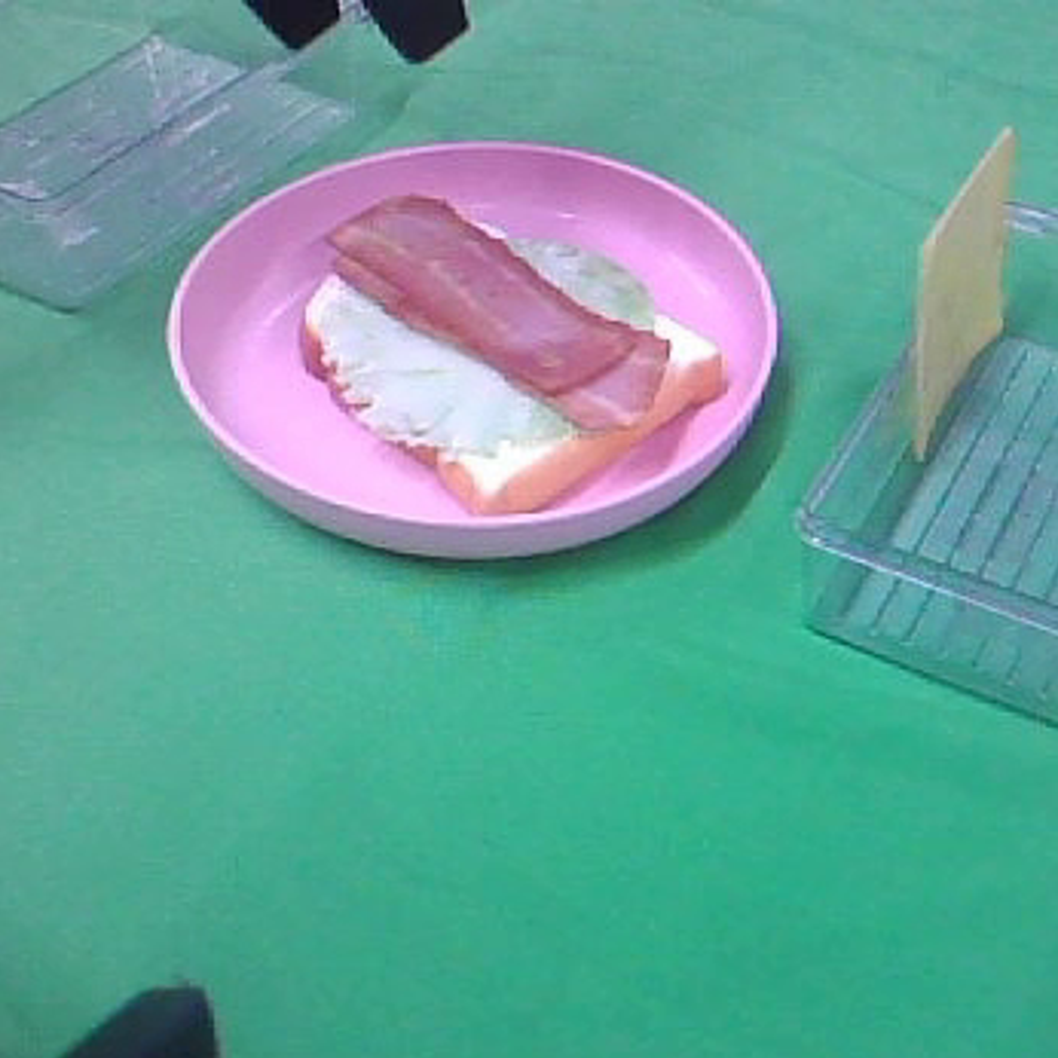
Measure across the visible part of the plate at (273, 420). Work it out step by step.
Physical size ≈ 20.1 cm
Opposite edges: (169, 350), (775, 350)
Size in pixels = 775 - 169 = 606 px
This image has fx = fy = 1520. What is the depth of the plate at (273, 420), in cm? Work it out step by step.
Depth = focal length · physical size / size in pixels = 1520 · 20.1 / 606 = 50.4 cm
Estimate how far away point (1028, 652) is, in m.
0.44
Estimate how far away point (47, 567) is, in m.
0.48
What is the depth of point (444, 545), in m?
0.47
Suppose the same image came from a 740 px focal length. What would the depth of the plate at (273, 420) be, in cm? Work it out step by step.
Depth = focal length · physical size / size in pixels = 740 · 20.1 / 606 = 24.5 cm
